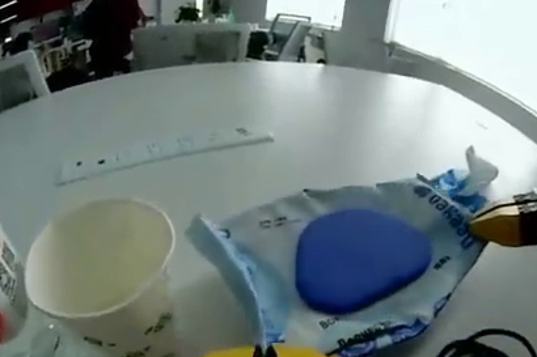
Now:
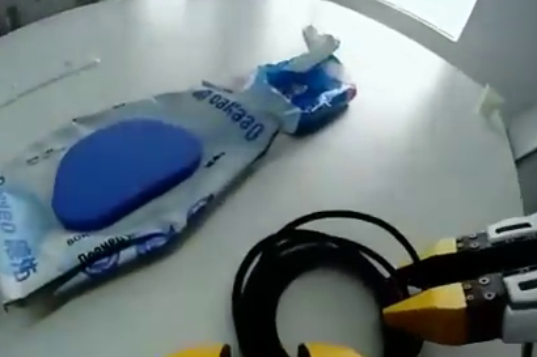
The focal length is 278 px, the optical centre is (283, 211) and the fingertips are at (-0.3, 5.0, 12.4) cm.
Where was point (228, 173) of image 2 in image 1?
[455, 277]
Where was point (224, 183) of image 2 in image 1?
[453, 287]
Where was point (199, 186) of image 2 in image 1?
[432, 286]
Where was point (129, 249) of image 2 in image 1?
[383, 337]
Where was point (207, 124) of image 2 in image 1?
[428, 225]
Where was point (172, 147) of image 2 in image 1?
[407, 242]
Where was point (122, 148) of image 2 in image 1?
[362, 235]
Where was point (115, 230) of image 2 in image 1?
[367, 318]
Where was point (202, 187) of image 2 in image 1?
[434, 288]
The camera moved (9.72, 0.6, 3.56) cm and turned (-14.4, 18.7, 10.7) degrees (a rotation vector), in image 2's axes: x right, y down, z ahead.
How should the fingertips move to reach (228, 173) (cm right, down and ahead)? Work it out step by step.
In image 1: (455, 277)
Lens distortion: too large to triangulate
Depth by eye ≈ 17.3 cm
Right of the camera = (x − centre x) × depth / focal length = (228 − 283) × 17.3 / 278 = -3.4 cm
Down from the camera = (y − centre y) × depth / focal length = (173 − 211) × 17.3 / 278 = -2.4 cm
From the fingertips = (right, down, depth) − fingertips = (-3.4, -2.4, 17.3) − (-0.3, 5.0, 12.4) = (-3.1, -7.4, 4.9) cm
Is that point where the fingertips would close? no
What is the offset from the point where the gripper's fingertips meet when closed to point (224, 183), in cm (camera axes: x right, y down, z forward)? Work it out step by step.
In image 1: (453, 287)
Lens distortion: too large to triangulate
Depth by eye ≈ 16.8 cm
Right of the camera = (x − centre x) × depth / focal length = (224 − 283) × 16.8 / 278 = -3.6 cm
Down from the camera = (y − centre y) × depth / focal length = (183 − 211) × 16.8 / 278 = -1.7 cm
From the fingertips = (right, down, depth) − fingertips = (-3.6, -1.7, 16.8) − (-0.3, 5.0, 12.4) = (-3.3, -6.7, 4.4) cm
Is that point where the fingertips would close? no
